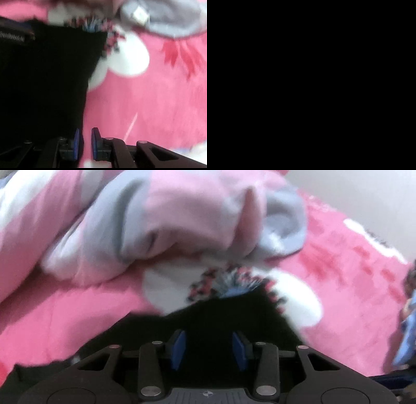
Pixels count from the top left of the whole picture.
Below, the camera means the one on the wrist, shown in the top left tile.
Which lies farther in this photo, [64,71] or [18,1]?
[18,1]

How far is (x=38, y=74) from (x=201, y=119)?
0.278 meters

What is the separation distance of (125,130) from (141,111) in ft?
0.125

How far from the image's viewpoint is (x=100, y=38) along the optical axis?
286 mm

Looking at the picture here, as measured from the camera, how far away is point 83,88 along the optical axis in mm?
220

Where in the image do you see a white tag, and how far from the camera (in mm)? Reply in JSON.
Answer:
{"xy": [141, 14], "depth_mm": 304}

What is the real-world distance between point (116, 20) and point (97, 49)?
11.8 centimetres

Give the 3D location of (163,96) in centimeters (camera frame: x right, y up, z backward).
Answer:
(9.8, -1.9, -23.6)

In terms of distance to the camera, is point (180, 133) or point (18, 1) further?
point (18, 1)

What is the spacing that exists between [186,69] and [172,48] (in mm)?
55

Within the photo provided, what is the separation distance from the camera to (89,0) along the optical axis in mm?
304

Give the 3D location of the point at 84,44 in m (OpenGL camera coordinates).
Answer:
(-0.033, 0.072, -0.269)

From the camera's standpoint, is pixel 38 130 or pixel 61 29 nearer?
pixel 38 130

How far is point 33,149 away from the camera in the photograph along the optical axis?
0.076 meters

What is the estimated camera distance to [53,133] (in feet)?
0.589

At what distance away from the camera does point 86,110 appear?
207mm

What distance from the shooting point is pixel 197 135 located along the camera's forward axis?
0.671ft

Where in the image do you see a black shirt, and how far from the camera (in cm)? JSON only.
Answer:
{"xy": [21, 81], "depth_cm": 21.1}

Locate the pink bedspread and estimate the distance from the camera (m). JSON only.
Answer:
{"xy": [180, 87], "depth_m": 0.251}

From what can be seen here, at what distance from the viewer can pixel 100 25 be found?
316mm
